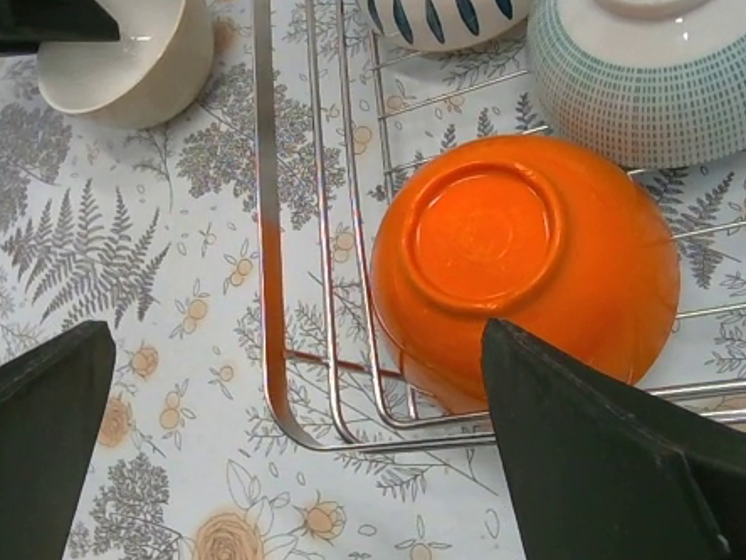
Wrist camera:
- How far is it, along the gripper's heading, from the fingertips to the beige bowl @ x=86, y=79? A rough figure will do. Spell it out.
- twenty-eight centimetres
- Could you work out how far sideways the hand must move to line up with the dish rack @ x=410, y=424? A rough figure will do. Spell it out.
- right by four centimetres
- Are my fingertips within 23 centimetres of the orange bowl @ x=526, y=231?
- yep
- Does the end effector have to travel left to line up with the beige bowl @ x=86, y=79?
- yep
